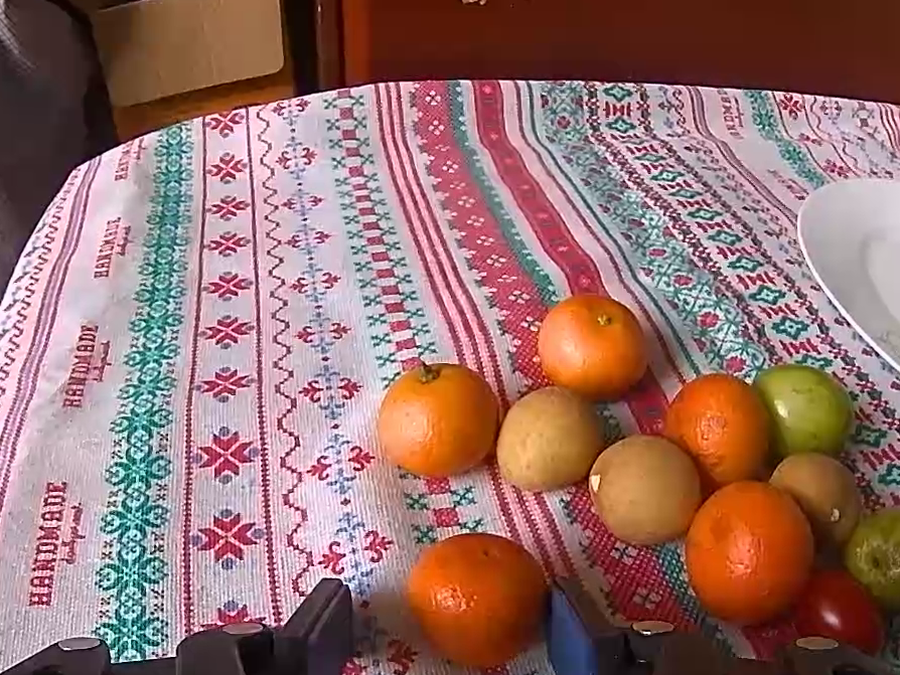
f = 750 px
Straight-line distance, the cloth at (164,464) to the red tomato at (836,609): 7 inches.
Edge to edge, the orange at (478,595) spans 1 inch.
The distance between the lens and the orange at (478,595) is 6 inches.
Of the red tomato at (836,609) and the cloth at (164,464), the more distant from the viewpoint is the cloth.
